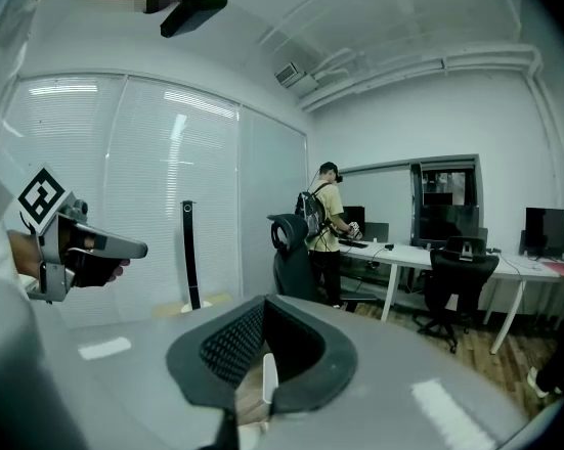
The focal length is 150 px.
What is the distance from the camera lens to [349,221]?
6.454 feet

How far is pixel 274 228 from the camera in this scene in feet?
2.348

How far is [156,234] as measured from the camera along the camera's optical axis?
3.279ft

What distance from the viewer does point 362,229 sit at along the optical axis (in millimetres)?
1848

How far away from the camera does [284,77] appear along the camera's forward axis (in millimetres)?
1710

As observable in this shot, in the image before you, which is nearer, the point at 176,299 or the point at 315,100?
the point at 176,299

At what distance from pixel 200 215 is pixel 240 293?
93.2 cm

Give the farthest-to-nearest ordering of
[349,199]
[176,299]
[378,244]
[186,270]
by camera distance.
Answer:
[349,199], [378,244], [176,299], [186,270]

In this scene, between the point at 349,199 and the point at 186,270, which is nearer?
the point at 186,270

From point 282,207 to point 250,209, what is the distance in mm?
469

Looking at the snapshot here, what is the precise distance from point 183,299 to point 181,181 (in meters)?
1.047

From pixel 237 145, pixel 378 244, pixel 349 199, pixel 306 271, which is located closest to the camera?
pixel 306 271

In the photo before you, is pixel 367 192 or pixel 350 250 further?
pixel 367 192

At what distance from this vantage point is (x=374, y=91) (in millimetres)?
1594

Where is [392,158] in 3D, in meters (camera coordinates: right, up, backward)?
(1.404, 0.822, -1.662)

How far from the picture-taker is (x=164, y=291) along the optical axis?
1039mm

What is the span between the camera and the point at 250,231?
1.631 m

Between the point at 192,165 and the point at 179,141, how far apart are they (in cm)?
24.3

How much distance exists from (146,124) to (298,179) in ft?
6.071

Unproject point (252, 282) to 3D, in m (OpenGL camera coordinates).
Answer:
(-0.329, -0.661, -1.683)

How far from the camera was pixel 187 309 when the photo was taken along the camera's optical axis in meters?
1.008

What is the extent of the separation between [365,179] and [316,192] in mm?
1116

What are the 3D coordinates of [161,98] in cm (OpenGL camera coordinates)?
(-103.2, 111.6, -87.7)
